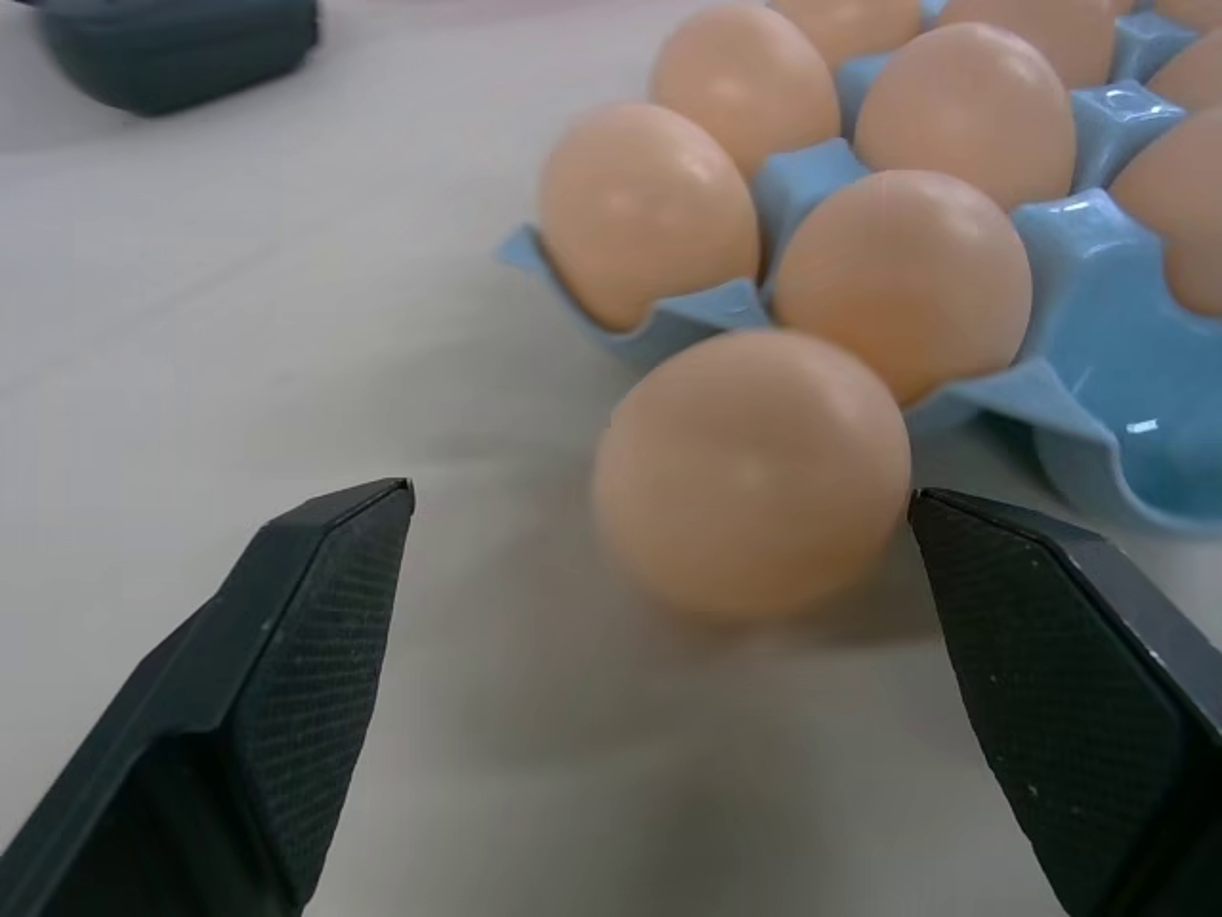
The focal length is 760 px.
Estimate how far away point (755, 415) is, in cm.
9.2
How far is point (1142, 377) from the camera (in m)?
0.120
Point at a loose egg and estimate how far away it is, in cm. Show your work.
Position in the image: (753, 474)
Edge pixels: (594, 474), (909, 474)
Span in the image = 909 - 594 = 315 px
True span ~ 4.1 cm
Distance = focal length * true span / span in the image = 760 * 4.1 / 315 = 9.9 cm
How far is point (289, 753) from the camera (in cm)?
6.4
